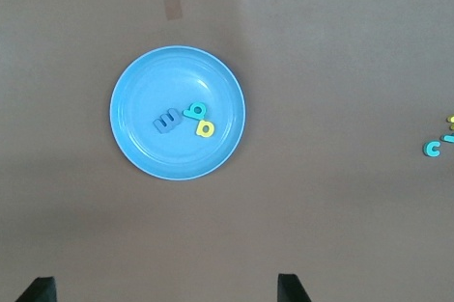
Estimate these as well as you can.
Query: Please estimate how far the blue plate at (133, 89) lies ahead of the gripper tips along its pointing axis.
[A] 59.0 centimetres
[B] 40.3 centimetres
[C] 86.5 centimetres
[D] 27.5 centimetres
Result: B
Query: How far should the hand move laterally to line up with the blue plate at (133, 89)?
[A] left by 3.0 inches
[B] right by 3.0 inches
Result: A
